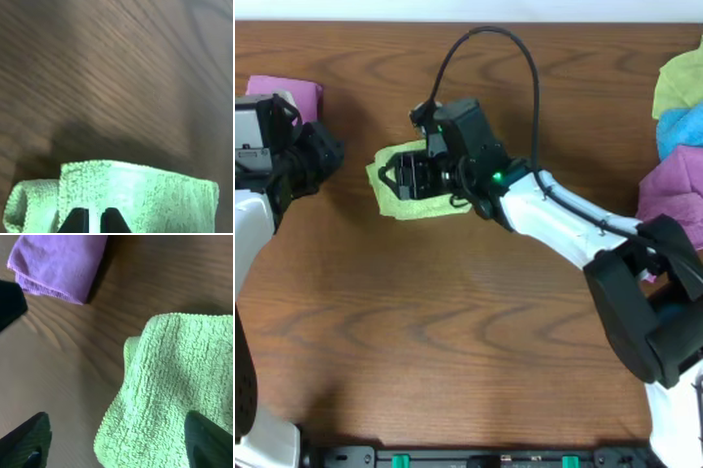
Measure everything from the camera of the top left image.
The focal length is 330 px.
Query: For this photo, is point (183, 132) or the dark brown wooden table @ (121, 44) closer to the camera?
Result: That's the dark brown wooden table @ (121, 44).
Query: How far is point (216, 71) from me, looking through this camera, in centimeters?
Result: I'd say 34.4 cm.
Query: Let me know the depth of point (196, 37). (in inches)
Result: Roughly 12.6 in from the viewpoint.
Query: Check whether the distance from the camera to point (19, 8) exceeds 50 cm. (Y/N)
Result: N
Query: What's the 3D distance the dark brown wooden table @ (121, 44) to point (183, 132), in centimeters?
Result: Just about 10.4 cm.
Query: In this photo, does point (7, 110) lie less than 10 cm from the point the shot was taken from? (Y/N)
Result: N
